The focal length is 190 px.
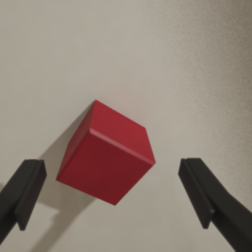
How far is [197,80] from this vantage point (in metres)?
0.13

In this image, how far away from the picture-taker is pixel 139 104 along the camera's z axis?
13.4 centimetres

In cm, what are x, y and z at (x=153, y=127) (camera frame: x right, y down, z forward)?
(2.0, 0.1, 14.4)

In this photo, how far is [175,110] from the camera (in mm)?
138

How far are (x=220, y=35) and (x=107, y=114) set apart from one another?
0.260 ft

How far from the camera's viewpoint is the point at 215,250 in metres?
0.23

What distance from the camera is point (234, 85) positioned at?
0.13m

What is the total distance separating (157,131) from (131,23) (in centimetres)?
7.4

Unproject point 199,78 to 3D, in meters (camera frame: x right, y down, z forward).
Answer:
(0.047, -0.031, 0.128)

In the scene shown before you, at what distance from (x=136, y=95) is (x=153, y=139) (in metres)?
0.04

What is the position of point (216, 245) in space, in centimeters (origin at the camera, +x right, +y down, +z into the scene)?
(9.8, 13.1, 22.2)

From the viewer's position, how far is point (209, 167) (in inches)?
6.54

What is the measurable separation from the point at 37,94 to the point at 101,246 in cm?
18.2

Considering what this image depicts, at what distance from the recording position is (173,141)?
15.1 centimetres

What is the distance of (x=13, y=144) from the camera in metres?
0.14

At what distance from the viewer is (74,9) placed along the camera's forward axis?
0.10 m
